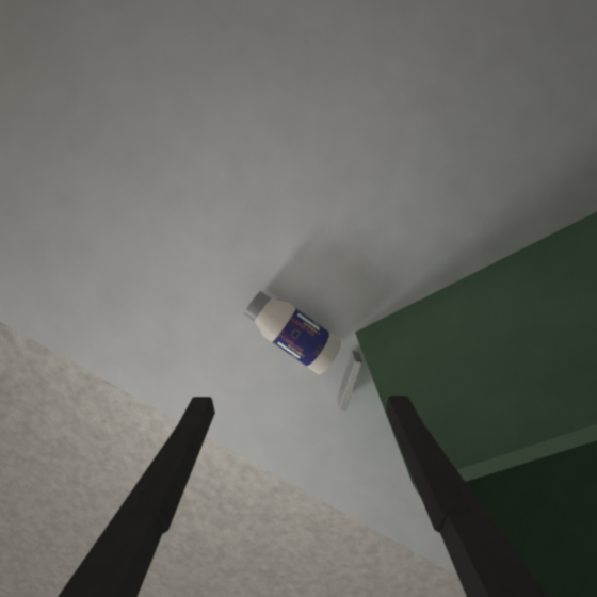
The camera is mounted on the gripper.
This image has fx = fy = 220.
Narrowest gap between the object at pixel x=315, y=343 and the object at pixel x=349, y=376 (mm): 24
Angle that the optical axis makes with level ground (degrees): 75
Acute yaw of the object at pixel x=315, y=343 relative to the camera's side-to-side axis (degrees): 35
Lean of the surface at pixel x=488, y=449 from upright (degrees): 0
